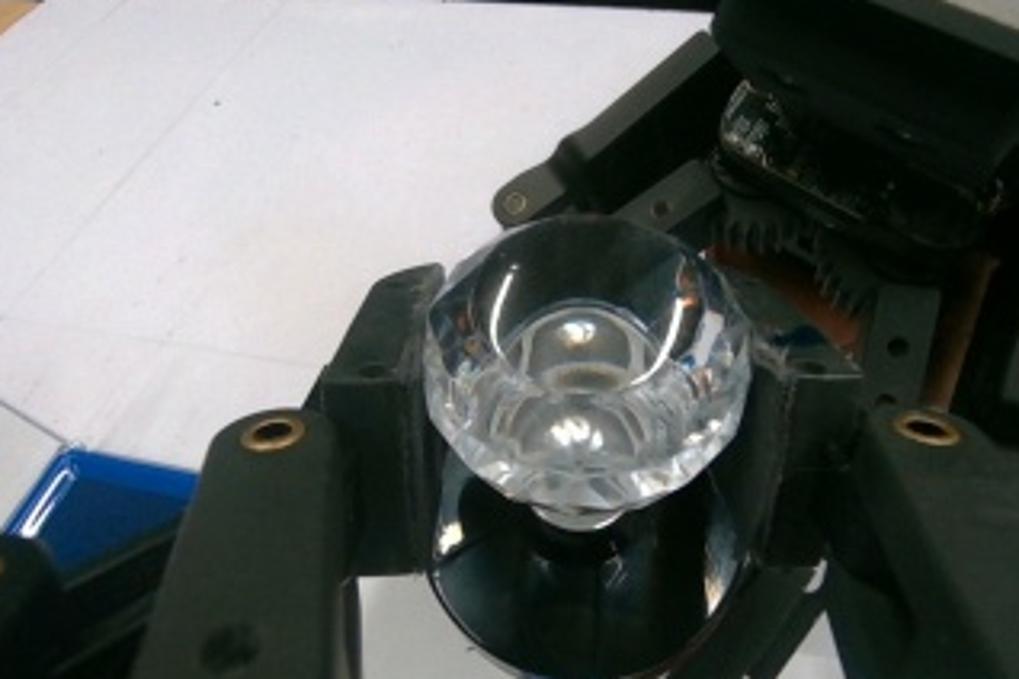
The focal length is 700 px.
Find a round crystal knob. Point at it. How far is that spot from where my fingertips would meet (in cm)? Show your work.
Where the fingertips would meet: at (560, 338), depth ≈ 10.8 cm
Round crystal knob: at (588, 341), depth ≈ 8.1 cm
Ahead = object depth − fingertip depth = 8.1 − 10.8 = -2.7 cm
Right of the fingertips ≈ 0.2 cm
Down from the fingertips ≈ 0.1 cm
Distance = √(ahead² + right² + down²) = √((-2.7)² + 0.2² + 0.1²) = 2.7 cm
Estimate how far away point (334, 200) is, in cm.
30.9
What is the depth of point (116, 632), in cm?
6.4
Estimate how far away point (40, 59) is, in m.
0.393
